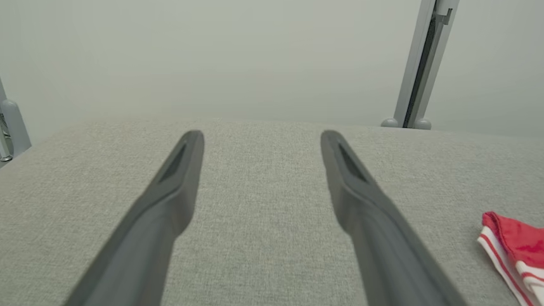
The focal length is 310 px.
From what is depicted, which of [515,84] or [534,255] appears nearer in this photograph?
[534,255]

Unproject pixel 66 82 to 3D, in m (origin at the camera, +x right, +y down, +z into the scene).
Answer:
(-0.514, -0.176, 0.748)

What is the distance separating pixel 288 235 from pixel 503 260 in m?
0.161

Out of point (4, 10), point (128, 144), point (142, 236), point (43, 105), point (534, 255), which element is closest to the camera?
point (142, 236)

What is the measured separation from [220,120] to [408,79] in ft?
1.574

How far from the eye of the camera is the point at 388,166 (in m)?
0.348

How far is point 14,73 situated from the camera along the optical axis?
744 mm

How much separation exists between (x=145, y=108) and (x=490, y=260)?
2.431 feet

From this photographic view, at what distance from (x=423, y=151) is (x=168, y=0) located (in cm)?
58.0

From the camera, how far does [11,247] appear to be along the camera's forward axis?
0.818 feet

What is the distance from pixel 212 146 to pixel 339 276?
21.7cm

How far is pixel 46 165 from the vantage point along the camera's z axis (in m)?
0.353

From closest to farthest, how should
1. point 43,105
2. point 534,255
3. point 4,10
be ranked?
point 534,255, point 4,10, point 43,105

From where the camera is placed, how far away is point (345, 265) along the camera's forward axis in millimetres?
240

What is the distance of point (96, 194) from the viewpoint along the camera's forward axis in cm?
30.3

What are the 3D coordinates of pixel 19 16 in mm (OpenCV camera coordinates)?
(-584, -314, 663)

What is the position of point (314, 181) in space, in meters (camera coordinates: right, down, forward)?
(0.043, 0.029, 0.322)

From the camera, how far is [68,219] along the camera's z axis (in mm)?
275

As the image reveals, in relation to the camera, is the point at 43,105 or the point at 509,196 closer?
the point at 509,196

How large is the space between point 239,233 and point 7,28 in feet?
2.670

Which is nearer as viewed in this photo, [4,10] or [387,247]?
[387,247]

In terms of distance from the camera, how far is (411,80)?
70.7 cm

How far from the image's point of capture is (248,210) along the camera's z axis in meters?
0.285
